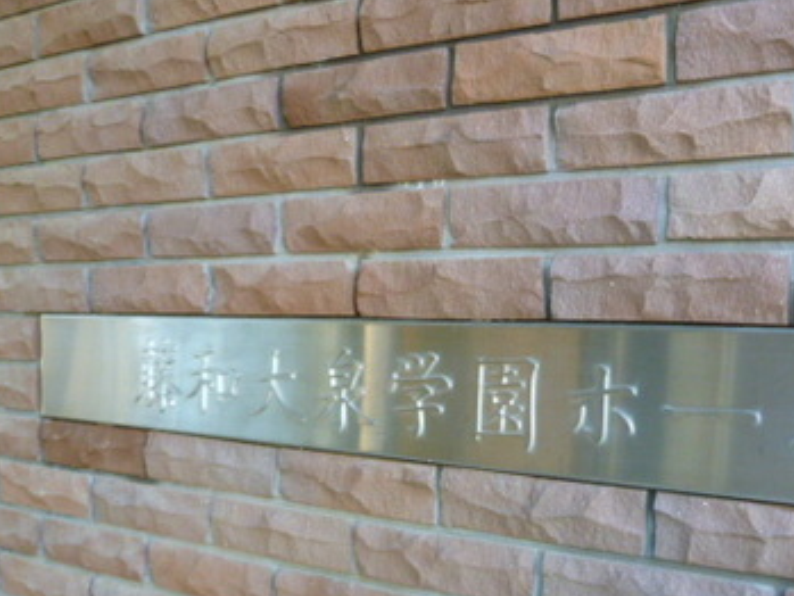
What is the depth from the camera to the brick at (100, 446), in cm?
135.4
